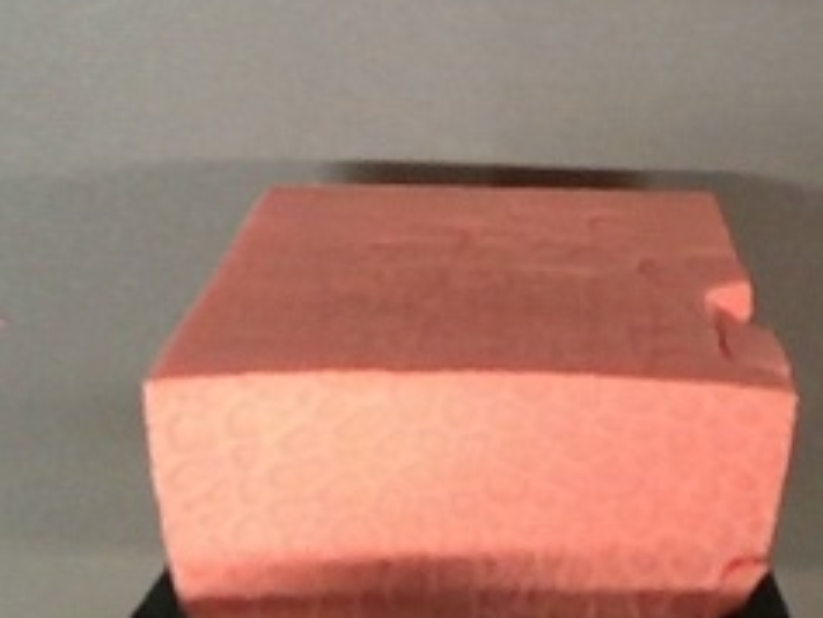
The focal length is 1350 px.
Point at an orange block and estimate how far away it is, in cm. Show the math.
Position in the image: (470, 428)
Opposite edges: (171, 560), (765, 560)
Span in pixels = 765 - 171 = 594 px
True span ~ 5.8 cm
Distance = focal length * true span / span in pixels = 1350 * 5.8 / 594 = 13.2 cm
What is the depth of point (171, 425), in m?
0.128
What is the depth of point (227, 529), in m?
0.130
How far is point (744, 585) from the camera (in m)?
0.135
